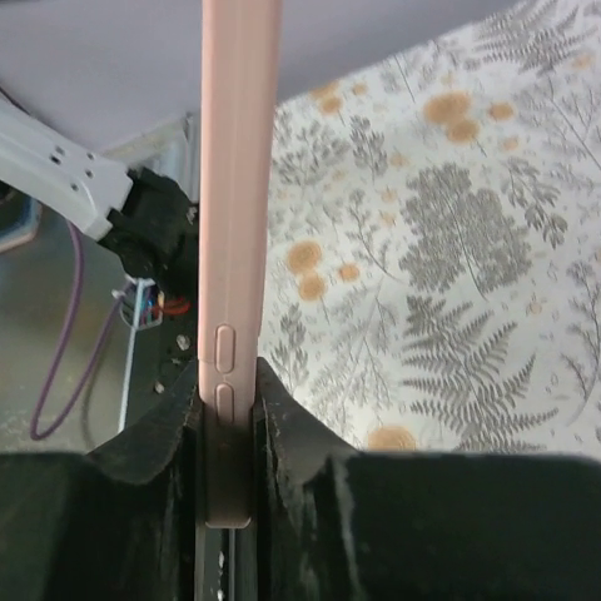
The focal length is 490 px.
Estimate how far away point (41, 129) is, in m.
0.415
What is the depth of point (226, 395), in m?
0.102
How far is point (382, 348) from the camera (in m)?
0.425
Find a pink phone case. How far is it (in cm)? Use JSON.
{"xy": [241, 28], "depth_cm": 7.3}
